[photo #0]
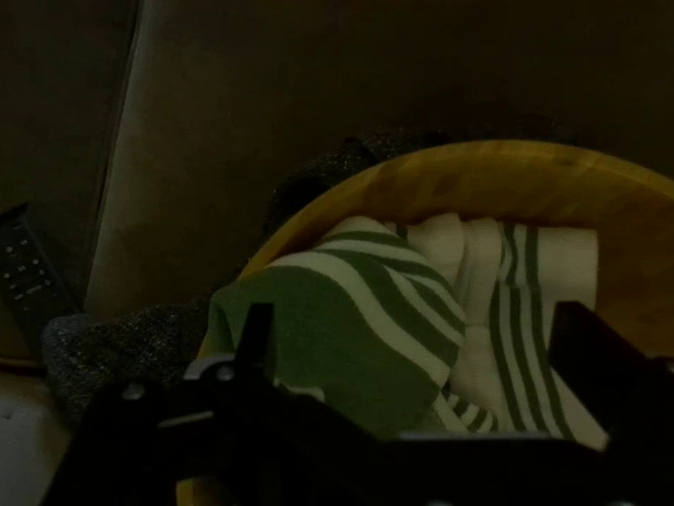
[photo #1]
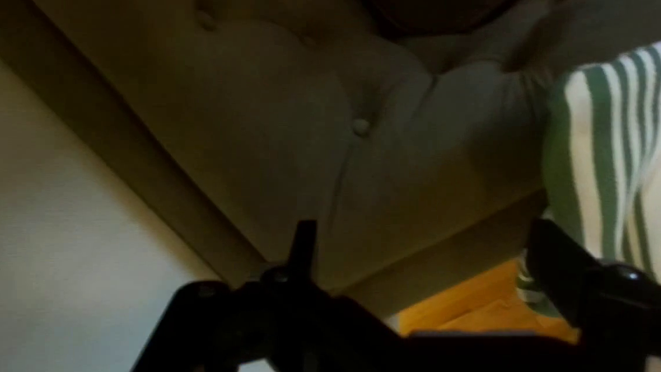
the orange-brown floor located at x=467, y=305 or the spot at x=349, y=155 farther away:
The orange-brown floor located at x=467, y=305.
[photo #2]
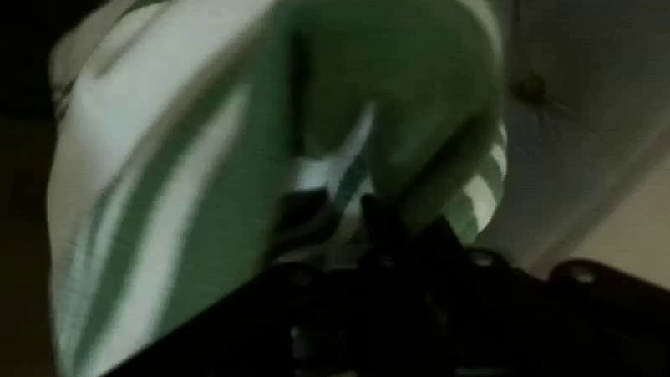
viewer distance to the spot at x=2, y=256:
460 mm.
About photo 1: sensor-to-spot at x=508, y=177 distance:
350 mm.
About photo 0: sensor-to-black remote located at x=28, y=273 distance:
397 mm.
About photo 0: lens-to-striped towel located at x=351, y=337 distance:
225 mm.
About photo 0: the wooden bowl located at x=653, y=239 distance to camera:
251 mm.
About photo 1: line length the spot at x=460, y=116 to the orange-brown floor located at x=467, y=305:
1170 mm.
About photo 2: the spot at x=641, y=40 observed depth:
488 mm.
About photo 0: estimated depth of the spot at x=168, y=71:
396 mm.
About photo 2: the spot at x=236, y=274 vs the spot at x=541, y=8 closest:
The spot at x=236, y=274.
